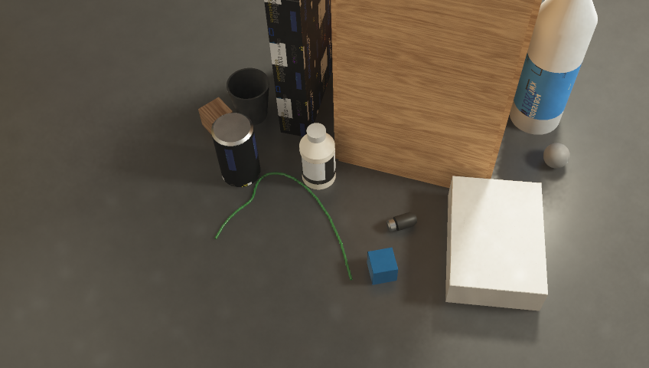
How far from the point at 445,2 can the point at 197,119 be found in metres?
0.562

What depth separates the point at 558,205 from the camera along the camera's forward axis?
1172 millimetres

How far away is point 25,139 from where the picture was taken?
1.278 m

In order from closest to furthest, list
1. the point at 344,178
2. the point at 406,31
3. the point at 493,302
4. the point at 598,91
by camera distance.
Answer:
the point at 406,31 → the point at 493,302 → the point at 344,178 → the point at 598,91

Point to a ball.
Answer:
(556,156)

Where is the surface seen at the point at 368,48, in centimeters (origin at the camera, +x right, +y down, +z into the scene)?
(6.0, -18.5, 99.3)

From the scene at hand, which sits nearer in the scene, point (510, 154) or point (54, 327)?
point (54, 327)

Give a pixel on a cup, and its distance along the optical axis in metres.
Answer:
(249, 89), 1.281 metres

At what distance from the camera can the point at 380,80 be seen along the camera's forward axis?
3.405 ft

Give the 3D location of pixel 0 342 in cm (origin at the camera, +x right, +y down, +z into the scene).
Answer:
(-47.7, 23.3, 106.5)

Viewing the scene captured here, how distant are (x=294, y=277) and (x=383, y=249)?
14.3 cm

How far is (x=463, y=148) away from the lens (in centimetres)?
110.1

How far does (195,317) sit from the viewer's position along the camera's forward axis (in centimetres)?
107.9

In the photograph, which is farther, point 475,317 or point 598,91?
point 598,91

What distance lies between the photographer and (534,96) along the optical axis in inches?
46.53

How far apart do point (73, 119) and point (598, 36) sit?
39.04 inches

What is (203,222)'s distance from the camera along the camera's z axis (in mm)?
1171

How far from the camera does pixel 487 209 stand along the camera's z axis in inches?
43.47

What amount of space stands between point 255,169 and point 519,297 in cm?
46.0
